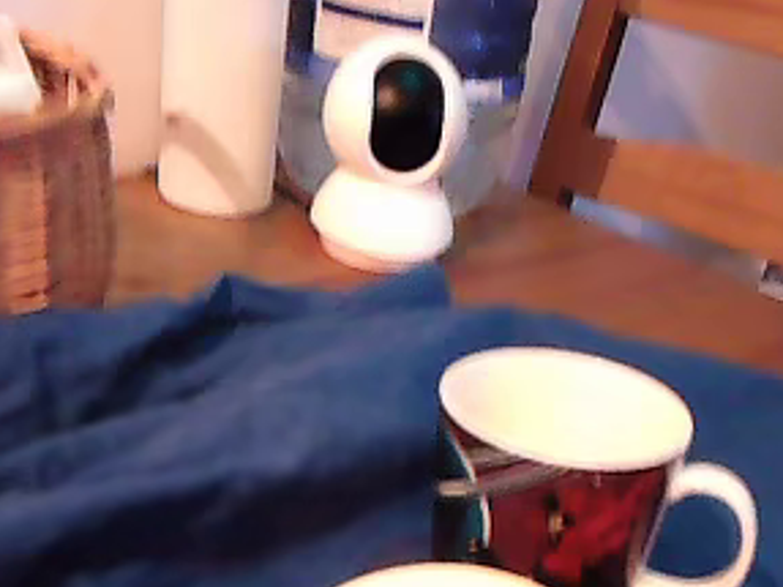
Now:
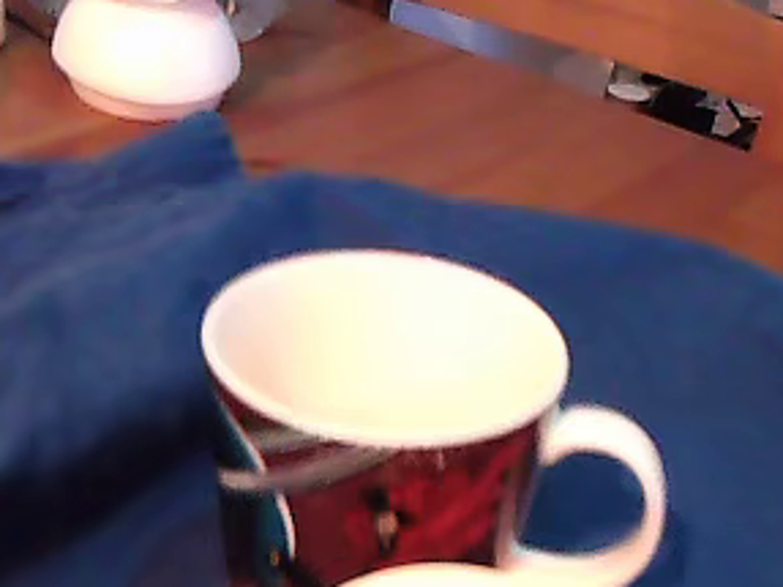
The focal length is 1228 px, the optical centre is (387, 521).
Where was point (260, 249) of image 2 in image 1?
[475, 345]
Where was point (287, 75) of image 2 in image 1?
[486, 245]
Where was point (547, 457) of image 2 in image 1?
[671, 495]
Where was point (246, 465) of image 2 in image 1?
[462, 476]
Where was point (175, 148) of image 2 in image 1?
[405, 286]
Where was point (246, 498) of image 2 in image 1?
[457, 502]
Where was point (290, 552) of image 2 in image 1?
[485, 542]
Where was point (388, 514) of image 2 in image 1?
[558, 516]
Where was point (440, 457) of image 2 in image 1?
[597, 478]
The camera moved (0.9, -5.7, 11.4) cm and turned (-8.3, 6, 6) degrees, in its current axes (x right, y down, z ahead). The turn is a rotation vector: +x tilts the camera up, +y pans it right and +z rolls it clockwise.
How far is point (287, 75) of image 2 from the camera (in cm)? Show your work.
Same point in image 1: (486, 245)
Lens distortion: small
Corrected for the turn = (486, 245) rotated by (8.3, -6, -6) degrees = (318, 49)
Disparity in x = 318 - 287 = 31 px
Pixels from centre = 318 - 387 = -69 px
Depth = (focal length × move right - pixels from centre × move ahead) / disparity = (1228 × 0.9 - (-69) × 11.4) / 31 = (1105.2 - (-786.6)) / 31 = 1891.8 / 31 = 61.0 cm
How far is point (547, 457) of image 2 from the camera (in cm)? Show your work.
Same point in image 1: (671, 495)
Lens distortion: small
Corrected for the turn = (671, 495) rotated by (8.3, -6, -6) degrees = (528, 295)
Disparity in y = 295 - 457 = -162 px
Pixels from centre = 295 - 521 = -226 px
Depth = (focal length × move down - pixels from centre × move ahead) / disparity = (1228 × (-5.7) - (-226) × 11.4) / (-162) = (-6999.6 - (-2576.4)) / (-162) = -4423.2 / (-162) = 27.3 cm
